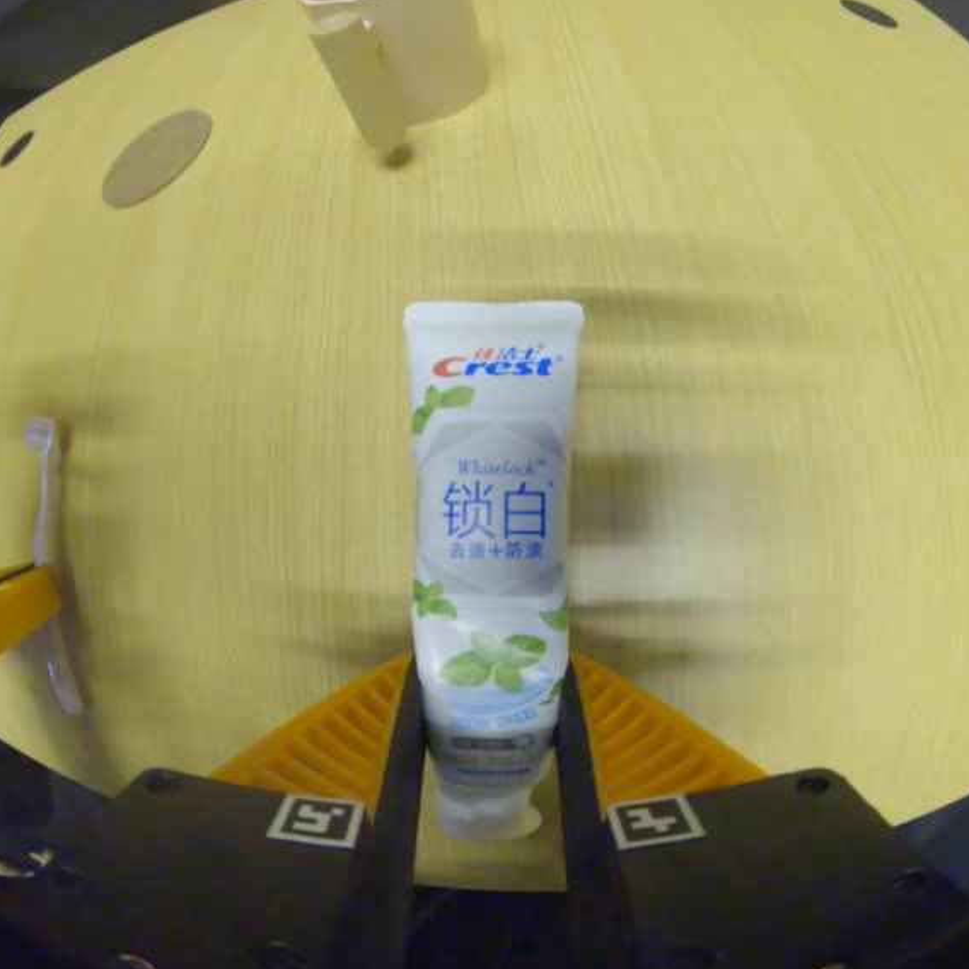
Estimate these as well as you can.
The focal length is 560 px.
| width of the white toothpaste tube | 1.2 inches |
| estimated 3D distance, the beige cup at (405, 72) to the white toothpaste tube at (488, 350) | 6.1 inches |
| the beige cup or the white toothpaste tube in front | the white toothpaste tube |
